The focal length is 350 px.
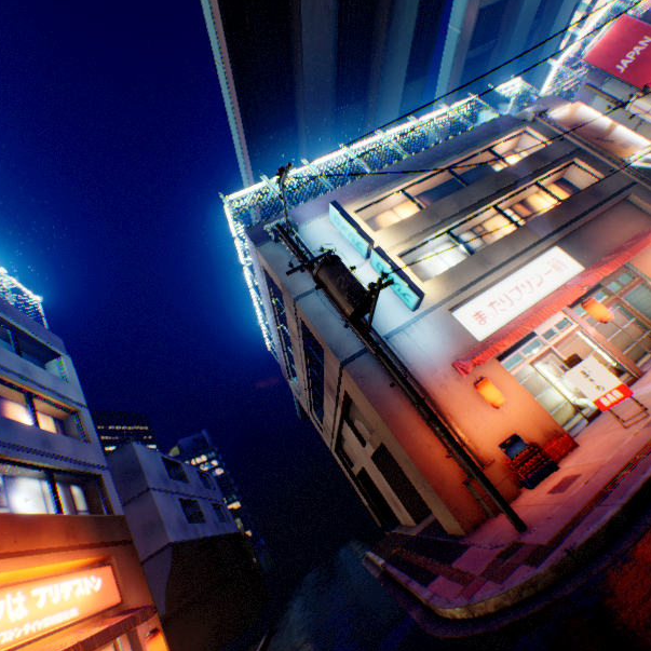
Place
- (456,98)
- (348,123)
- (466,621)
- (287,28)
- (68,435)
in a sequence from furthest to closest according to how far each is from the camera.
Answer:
1. (456,98)
2. (348,123)
3. (287,28)
4. (68,435)
5. (466,621)

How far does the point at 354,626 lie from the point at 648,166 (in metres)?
22.3

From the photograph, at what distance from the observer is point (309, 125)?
25660 mm

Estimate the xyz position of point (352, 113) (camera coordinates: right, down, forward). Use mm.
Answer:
(2269, -17532, 28551)

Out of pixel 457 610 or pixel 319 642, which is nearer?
pixel 457 610

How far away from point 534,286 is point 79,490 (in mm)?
18602

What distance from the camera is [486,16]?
27.8 m

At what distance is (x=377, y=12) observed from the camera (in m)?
23.4

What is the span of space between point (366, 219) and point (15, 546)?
15.6 m

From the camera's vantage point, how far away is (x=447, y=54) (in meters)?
30.8

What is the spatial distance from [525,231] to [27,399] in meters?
20.1

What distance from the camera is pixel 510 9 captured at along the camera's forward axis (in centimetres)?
2774

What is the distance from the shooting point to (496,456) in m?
9.92

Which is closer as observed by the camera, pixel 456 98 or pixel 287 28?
pixel 287 28

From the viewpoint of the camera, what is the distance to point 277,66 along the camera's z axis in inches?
902

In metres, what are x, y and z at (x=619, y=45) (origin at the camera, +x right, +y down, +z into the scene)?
(16.50, -15.70, 19.16)

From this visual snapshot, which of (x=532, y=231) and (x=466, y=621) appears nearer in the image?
(x=466, y=621)

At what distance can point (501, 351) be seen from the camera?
11680 millimetres

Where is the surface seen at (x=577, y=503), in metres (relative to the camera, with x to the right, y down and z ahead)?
(4.65, 3.28, 6.32)

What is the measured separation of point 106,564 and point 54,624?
2958mm

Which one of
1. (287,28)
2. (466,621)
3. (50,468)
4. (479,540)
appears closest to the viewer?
(466,621)

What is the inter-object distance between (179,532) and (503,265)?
69.0 ft

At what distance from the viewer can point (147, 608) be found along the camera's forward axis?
1047cm
